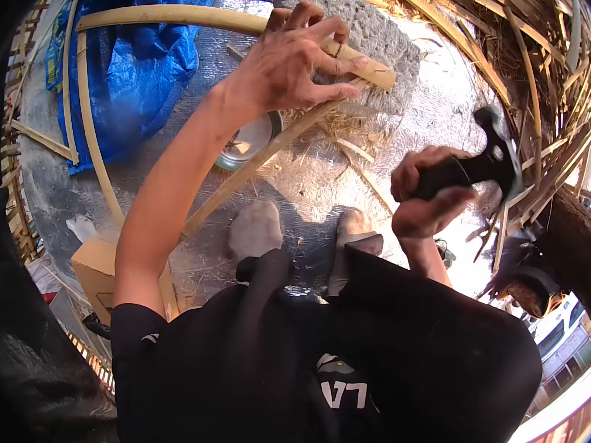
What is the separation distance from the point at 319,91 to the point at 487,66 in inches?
17.64

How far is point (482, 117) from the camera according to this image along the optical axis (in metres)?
0.329

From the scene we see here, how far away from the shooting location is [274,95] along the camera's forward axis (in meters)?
0.197

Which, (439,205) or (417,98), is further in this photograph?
(417,98)

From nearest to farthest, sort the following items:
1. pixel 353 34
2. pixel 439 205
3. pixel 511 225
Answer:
pixel 439 205, pixel 353 34, pixel 511 225

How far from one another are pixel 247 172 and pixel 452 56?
446 mm

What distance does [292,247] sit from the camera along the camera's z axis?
0.444 m

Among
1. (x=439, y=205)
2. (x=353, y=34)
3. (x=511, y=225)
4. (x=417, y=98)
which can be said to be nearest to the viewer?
(x=439, y=205)

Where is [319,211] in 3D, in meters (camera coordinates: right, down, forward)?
(0.043, -0.018, 0.413)

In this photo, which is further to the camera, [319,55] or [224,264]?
[224,264]

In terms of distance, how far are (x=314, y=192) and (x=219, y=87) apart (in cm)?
24.7

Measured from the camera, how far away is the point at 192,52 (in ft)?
0.638

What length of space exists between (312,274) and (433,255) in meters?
0.288

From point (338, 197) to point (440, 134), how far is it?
24.1 centimetres

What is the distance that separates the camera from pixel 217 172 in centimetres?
36.8

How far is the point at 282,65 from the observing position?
0.574ft

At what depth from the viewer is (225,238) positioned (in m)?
0.429

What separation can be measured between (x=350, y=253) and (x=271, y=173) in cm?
19.1

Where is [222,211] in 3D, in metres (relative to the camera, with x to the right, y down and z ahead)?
(-0.133, -0.017, 0.400)

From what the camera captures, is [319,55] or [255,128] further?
[255,128]

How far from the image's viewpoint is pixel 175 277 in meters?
0.479

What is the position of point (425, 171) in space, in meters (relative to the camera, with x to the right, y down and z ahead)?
(0.118, -0.046, 0.180)

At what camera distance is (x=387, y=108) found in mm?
256
